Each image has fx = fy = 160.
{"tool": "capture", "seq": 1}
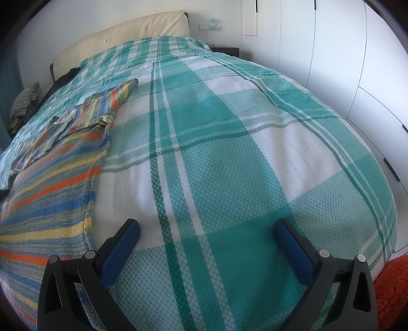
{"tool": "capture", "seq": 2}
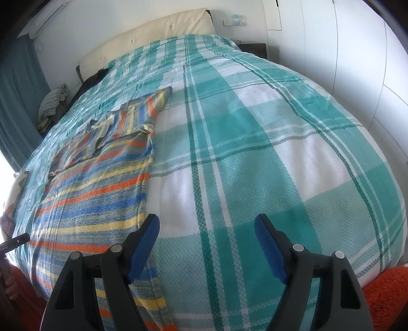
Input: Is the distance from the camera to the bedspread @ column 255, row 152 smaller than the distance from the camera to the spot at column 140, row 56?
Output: Yes
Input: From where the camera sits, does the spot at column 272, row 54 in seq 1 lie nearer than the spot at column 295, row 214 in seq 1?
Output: No
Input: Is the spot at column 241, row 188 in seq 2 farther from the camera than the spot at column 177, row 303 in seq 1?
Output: Yes
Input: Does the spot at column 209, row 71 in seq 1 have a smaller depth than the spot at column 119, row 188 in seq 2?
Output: No
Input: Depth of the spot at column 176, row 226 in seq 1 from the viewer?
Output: About 3.8 inches
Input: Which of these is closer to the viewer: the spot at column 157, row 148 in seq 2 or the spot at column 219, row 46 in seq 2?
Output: The spot at column 157, row 148 in seq 2
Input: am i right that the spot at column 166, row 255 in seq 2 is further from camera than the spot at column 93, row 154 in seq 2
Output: No
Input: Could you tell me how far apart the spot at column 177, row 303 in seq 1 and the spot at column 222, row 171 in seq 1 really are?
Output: About 3.9 inches
